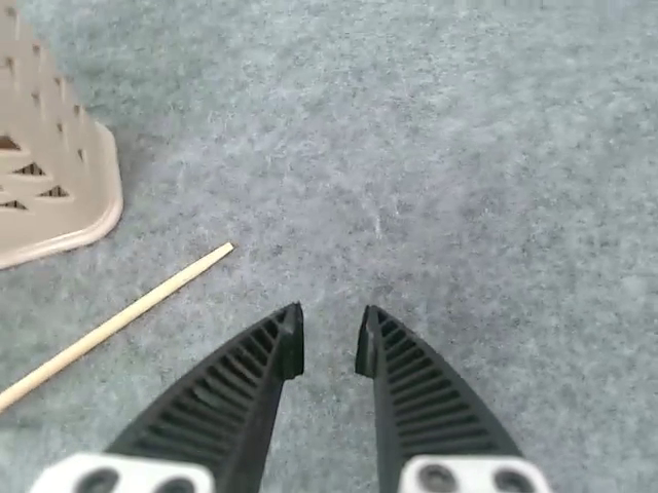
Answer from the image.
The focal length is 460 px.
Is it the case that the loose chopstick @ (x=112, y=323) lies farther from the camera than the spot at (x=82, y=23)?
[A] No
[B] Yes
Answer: [A]
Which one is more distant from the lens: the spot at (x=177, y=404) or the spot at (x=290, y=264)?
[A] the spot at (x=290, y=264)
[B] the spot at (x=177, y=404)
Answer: [A]
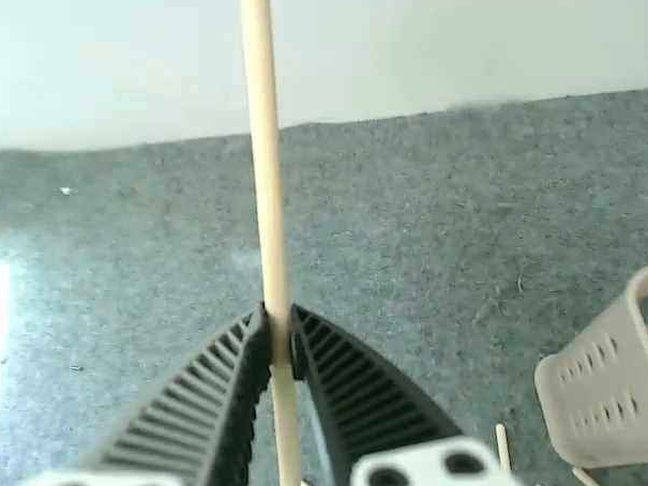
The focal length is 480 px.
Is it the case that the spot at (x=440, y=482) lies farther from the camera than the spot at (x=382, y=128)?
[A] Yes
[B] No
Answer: [B]
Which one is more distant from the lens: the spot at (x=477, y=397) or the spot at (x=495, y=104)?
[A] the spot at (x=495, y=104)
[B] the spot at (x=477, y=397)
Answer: [A]
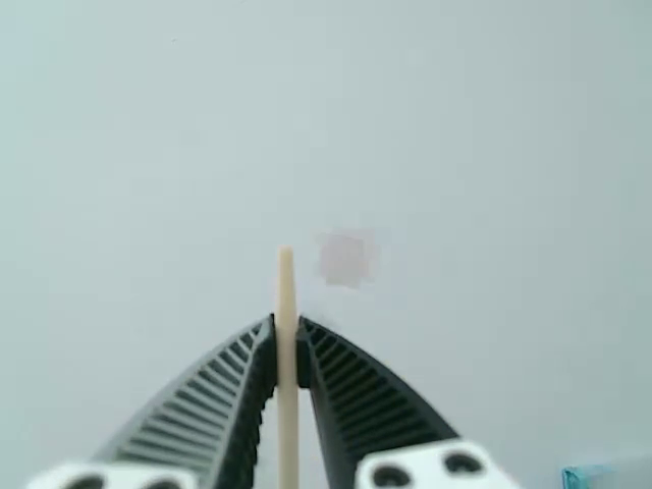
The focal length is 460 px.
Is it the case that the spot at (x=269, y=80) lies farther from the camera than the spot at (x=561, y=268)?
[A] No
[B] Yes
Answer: [A]
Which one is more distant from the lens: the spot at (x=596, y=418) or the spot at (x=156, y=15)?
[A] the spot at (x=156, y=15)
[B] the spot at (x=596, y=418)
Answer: [B]
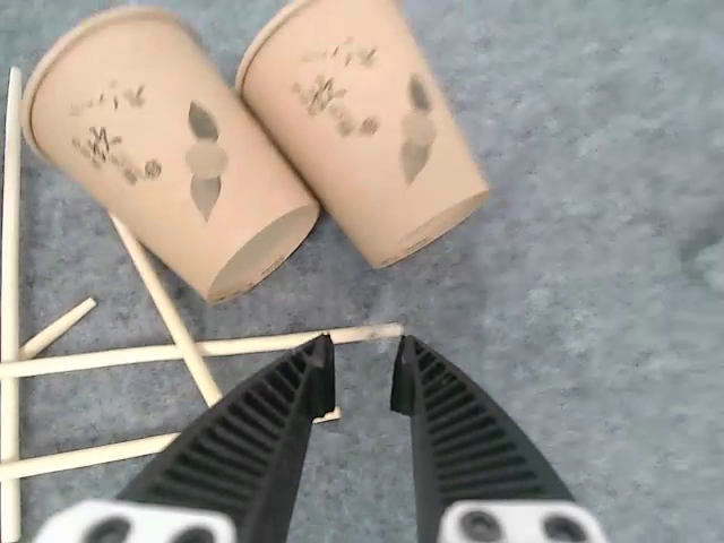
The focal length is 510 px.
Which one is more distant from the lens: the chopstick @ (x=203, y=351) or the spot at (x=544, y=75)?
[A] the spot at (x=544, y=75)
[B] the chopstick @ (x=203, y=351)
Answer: [A]
